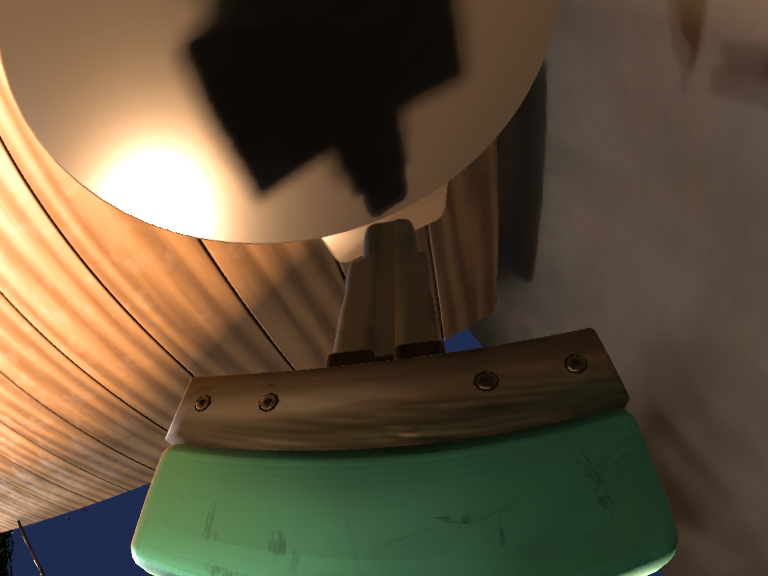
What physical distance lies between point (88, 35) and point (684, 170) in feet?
1.834

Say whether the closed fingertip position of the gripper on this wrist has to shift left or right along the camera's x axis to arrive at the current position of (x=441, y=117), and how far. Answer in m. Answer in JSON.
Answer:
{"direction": "right", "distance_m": 0.023}

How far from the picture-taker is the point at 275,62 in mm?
102

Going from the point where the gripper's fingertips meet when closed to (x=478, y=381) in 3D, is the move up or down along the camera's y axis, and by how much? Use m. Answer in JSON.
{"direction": "down", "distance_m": 0.034}

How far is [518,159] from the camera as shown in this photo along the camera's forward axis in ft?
2.116

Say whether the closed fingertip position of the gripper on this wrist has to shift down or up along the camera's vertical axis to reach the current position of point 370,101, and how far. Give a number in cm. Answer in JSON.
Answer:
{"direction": "up", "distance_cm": 6.0}

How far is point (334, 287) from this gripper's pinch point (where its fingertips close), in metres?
0.381

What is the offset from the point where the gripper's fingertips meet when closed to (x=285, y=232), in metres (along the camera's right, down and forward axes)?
(-0.050, -0.008, 0.001)

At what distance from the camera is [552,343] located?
63 mm

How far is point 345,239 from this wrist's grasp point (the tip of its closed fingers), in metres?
0.036

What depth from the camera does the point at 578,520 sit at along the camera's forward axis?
0.115ft

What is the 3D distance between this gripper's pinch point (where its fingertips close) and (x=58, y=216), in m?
0.399

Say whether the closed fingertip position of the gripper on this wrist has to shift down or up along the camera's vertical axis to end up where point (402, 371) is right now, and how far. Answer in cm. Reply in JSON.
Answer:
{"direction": "down", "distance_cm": 3.4}

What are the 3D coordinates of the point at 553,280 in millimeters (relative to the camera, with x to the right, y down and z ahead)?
(388, -17, 729)

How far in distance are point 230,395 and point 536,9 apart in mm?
206

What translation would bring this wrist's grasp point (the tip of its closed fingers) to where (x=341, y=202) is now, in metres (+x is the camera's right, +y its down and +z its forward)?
(-0.024, -0.022, 0.005)

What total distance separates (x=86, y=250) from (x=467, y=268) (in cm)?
61.5

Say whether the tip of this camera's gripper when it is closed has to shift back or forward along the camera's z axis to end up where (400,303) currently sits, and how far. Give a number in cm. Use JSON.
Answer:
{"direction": "back", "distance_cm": 5.5}

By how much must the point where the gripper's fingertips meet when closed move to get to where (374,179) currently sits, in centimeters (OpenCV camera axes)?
(-0.9, -3.3, 0.4)

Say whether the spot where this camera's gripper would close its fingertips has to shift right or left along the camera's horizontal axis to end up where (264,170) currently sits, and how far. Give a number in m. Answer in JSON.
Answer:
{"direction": "left", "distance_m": 0.053}
